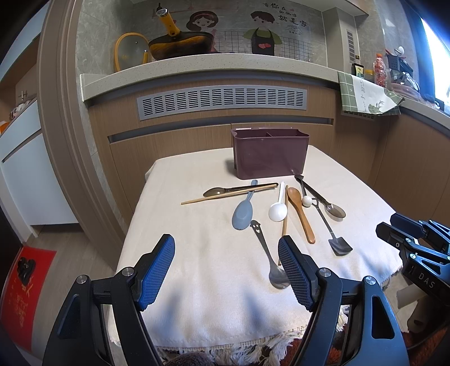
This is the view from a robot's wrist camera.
1. In a copy of this image mirrored left-to-right, is the grey vent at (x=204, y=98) to the right or left of the small shovel spoon at (x=339, y=245)?
(A) right (B) left
A
2. If your eyes travel up the frame, which of the wooden spoon at (x=294, y=194) or the grey vent is the final one they meet?
(A) the grey vent (B) the wooden spoon
A
3. If this image loads line by line from the top down, which of the small shovel spoon at (x=339, y=245) or the grey vent appears on screen first?
(A) the grey vent (B) the small shovel spoon
A
4. Between the grey vent and the wooden spoon at (x=294, y=194), which would max() with key set to pixel x return, the wooden spoon at (x=294, y=194) or the grey vent?
(A) the grey vent (B) the wooden spoon
B
5. Pulled directly away from the camera, would the grey vent lead the way ahead of the wooden spoon at (x=294, y=194)?
(A) yes (B) no
A
6. If I exchange the positions of the small shovel spoon at (x=339, y=245) and the blue spoon at (x=241, y=219), which way does the small shovel spoon at (x=339, y=245) travel in this photo, left or right?
(A) left (B) right
A
